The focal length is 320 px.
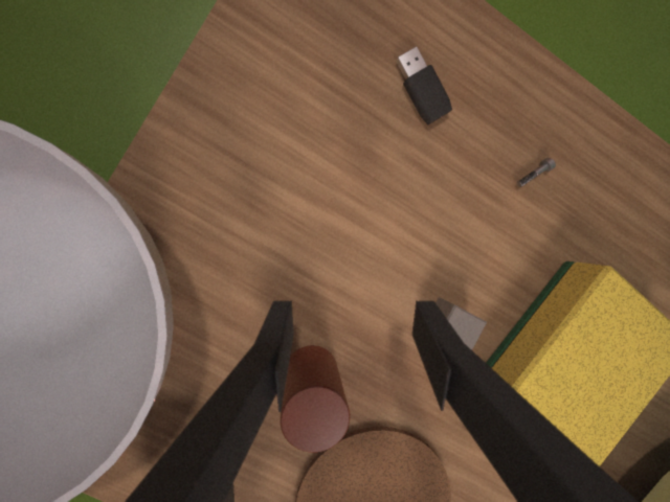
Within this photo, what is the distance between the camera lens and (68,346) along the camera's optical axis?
0.17m

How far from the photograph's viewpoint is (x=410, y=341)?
0.624 ft

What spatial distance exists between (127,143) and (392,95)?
144 millimetres

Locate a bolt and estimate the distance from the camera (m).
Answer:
[543, 166], 0.186 m

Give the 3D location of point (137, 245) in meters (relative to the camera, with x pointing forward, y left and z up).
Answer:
(0.117, 0.072, 0.002)

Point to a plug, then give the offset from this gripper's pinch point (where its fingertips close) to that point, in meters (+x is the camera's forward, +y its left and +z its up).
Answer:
(424, 87), offset (0.040, -0.041, 0.116)

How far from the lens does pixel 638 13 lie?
0.19 meters

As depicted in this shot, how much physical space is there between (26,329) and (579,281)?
0.29 metres

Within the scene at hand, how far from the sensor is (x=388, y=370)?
0.19 meters

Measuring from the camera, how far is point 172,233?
171mm

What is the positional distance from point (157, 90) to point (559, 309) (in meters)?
0.24

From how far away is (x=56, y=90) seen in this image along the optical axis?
0.16 m

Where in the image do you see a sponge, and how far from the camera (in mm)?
(587, 355), 171 mm

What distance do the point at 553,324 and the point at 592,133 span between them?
0.391ft

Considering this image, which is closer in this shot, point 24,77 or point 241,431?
point 241,431

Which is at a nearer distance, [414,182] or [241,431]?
[241,431]

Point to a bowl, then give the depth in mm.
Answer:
(72, 322), 165 mm

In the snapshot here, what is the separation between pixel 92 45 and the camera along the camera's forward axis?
6.34 inches

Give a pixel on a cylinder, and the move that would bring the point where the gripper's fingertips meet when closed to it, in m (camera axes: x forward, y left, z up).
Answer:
(313,401), offset (0.004, 0.017, -0.036)

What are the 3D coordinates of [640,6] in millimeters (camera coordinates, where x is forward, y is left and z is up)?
(192, -183, 147)

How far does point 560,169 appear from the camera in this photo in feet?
0.63

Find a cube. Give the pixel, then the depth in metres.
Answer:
(463, 322), 0.170 metres
